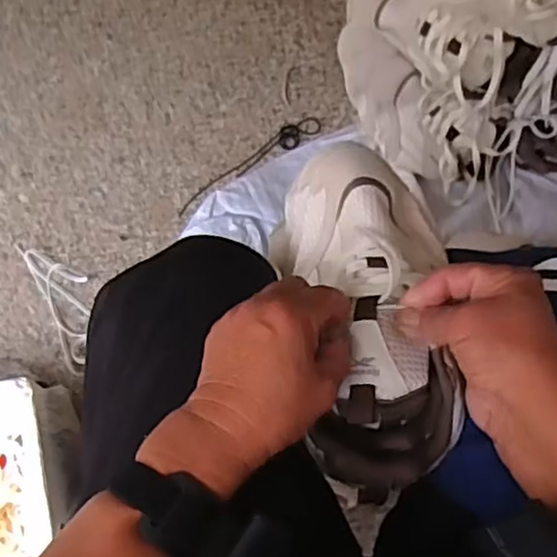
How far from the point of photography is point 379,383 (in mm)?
401

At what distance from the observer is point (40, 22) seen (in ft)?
3.460

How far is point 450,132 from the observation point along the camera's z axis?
0.904 meters

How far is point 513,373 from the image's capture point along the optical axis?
0.345m

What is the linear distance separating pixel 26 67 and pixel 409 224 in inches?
30.15

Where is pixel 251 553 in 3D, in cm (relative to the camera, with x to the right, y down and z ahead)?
(-1.4, 14.7, 33.2)

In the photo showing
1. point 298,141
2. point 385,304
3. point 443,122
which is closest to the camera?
point 385,304

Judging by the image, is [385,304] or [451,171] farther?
[451,171]

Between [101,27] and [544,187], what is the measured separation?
68.4 centimetres

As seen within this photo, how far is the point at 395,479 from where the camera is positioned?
408 mm

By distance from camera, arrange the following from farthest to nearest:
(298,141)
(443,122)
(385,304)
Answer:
(298,141) → (443,122) → (385,304)

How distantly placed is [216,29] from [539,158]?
0.501m

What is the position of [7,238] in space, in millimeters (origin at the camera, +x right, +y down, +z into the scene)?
(-388, -52, 919)

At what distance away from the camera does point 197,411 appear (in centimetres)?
34.6

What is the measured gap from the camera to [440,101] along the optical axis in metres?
0.882

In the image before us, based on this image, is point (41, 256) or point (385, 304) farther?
point (41, 256)

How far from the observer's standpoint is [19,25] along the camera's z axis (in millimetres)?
1049

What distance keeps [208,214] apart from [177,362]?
21.50 inches

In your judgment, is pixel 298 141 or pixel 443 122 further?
pixel 298 141

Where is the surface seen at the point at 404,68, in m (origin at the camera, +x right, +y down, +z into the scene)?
(0.145, -0.243, 0.867)

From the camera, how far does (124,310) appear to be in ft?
1.510

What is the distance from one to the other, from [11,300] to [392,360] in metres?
0.657

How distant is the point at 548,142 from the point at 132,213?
55.0cm
